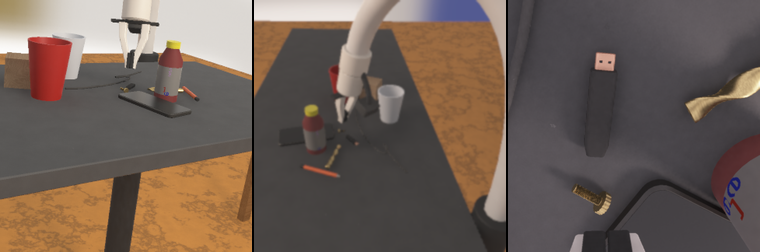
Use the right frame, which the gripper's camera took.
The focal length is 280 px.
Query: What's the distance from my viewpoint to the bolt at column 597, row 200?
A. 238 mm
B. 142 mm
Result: B
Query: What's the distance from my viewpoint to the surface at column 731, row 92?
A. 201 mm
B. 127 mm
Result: B
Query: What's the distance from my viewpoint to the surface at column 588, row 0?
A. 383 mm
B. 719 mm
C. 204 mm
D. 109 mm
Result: D
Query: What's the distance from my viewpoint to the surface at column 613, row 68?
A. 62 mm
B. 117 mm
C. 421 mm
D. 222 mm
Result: B
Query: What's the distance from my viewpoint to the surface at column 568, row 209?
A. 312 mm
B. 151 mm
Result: B
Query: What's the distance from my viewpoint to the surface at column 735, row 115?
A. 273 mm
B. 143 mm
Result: B
